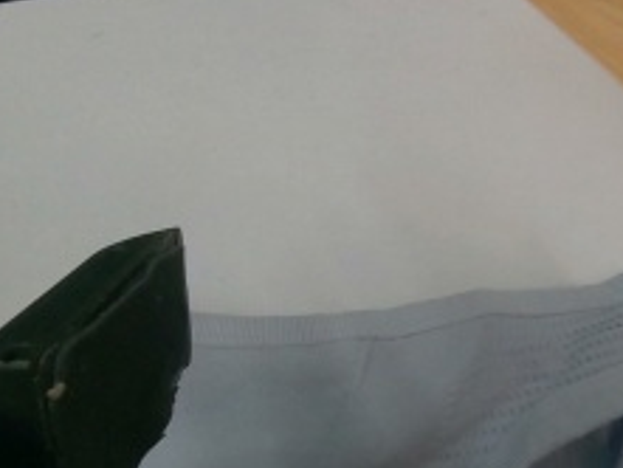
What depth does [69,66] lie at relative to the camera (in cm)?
31.8

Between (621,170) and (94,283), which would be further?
(621,170)

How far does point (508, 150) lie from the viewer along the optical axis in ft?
0.90

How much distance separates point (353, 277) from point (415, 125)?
93 mm

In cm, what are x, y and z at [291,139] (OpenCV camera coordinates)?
(-0.8, -4.3, 28.1)

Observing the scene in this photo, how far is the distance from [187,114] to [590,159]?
0.19 metres

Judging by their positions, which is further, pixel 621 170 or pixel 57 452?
pixel 621 170

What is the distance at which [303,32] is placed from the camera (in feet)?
1.10

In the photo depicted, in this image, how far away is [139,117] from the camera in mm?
293

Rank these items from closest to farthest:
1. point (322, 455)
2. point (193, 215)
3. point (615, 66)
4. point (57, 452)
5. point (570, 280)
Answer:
point (57, 452)
point (322, 455)
point (570, 280)
point (193, 215)
point (615, 66)

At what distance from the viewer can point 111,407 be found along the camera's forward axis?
7.3 cm

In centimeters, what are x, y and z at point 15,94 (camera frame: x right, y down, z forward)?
(-13.7, -6.6, 30.5)

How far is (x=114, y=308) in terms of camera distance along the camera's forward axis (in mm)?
73

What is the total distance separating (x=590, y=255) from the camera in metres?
0.23

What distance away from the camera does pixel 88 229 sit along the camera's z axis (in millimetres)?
251

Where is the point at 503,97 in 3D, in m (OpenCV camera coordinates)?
(0.097, -0.069, 0.298)

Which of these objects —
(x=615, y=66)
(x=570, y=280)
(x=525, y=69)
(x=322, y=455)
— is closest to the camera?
(x=322, y=455)

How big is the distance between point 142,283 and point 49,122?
0.24 m

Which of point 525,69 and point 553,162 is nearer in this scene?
point 553,162

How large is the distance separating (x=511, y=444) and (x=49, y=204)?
0.656 feet

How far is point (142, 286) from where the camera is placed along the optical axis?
79mm

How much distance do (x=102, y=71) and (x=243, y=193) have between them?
110 millimetres

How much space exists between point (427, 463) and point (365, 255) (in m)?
0.10
